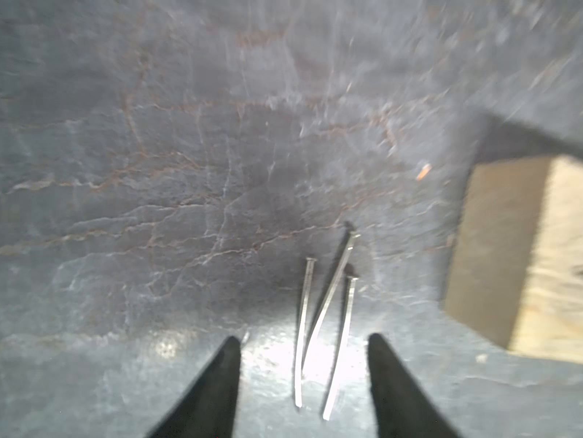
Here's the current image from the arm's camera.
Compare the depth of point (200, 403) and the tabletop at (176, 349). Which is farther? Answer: The tabletop at (176, 349), by depth.
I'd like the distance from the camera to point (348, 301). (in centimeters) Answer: Maybe 12.5 centimeters.
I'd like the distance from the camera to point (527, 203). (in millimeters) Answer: Looks like 101 millimeters.
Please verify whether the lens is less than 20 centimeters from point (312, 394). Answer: Yes.
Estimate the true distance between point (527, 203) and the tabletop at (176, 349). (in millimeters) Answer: Just about 166 millimeters.
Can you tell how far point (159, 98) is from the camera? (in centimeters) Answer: Maybe 10.3 centimeters.
